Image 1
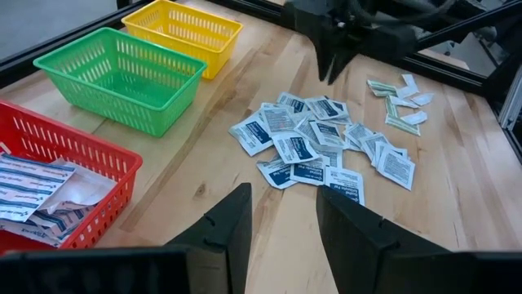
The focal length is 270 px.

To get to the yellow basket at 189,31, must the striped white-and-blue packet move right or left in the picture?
right
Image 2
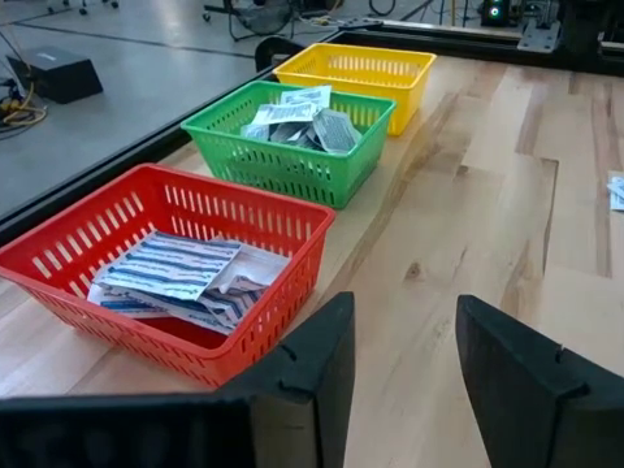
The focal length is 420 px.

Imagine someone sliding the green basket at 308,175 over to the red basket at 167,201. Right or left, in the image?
left
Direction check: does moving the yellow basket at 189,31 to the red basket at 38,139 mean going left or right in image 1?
left
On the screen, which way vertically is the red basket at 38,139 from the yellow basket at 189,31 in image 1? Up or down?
down
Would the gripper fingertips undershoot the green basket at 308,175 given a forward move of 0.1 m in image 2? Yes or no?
Yes
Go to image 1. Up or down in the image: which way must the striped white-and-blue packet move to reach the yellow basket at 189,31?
up
